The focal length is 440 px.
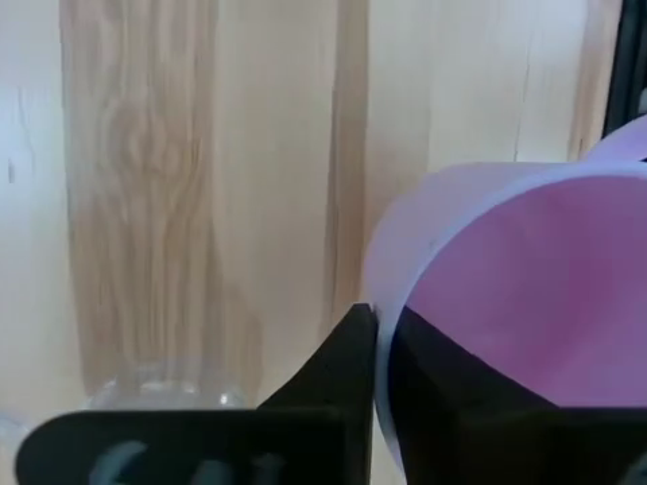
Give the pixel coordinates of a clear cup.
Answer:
[157, 395]

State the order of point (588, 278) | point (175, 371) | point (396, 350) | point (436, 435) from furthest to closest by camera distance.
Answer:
point (175, 371), point (588, 278), point (396, 350), point (436, 435)

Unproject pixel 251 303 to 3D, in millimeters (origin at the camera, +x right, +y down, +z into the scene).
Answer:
(-28, 24, 171)

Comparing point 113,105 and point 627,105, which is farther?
point 627,105

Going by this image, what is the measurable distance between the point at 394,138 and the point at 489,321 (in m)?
0.082

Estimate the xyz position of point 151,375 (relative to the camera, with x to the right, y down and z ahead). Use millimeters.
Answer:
(-64, 49, 163)

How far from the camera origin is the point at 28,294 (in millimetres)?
146

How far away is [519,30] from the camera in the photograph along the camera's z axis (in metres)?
0.191

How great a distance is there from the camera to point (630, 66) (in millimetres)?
215

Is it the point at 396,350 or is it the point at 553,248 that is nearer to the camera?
the point at 396,350

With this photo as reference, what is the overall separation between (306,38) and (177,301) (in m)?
0.108

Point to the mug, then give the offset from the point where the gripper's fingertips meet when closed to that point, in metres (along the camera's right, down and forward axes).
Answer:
(574,297), offset (0.067, -0.003, 0.027)

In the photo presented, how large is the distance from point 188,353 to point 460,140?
0.143 meters

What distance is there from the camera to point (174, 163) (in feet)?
0.505

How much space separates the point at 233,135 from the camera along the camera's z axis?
15.9cm

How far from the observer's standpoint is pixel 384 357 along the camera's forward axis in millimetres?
88

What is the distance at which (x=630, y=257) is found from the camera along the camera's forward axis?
0.395 ft

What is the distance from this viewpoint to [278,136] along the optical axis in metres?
0.164

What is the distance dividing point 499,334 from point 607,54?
15.9cm
